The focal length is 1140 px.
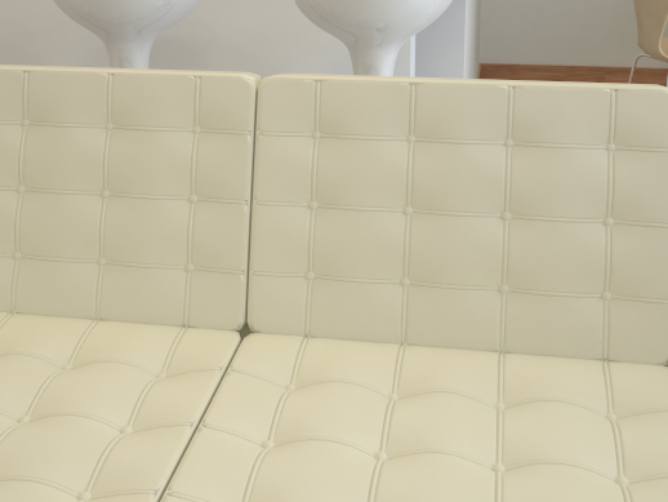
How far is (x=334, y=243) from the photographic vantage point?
2.19m

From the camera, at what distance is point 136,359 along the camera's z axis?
2130mm

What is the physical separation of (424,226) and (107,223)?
63cm

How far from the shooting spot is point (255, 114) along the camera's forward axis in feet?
7.25

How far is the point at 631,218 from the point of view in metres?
2.12

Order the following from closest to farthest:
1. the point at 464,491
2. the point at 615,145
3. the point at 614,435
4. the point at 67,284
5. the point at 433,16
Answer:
the point at 464,491, the point at 614,435, the point at 615,145, the point at 67,284, the point at 433,16

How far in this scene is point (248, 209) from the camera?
7.26 ft

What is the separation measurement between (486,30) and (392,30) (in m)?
3.65

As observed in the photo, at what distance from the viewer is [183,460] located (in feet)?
5.93

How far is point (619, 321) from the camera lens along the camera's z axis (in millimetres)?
2133

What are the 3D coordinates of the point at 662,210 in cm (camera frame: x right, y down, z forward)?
(59, -7, 211)

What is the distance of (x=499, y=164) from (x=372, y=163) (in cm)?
24

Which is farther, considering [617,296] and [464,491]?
[617,296]

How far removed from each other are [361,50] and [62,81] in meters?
1.11

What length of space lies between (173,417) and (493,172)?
0.73m

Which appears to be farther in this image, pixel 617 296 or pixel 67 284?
pixel 67 284

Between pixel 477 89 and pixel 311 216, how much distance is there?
1.30 feet

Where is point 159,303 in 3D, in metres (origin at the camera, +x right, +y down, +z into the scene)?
(-0.34, 0.10, 2.25)

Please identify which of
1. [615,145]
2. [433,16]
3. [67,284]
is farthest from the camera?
[433,16]

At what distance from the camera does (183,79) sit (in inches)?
87.3

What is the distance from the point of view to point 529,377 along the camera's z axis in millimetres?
2078

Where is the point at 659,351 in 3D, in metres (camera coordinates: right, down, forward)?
(0.58, 0.17, 2.12)
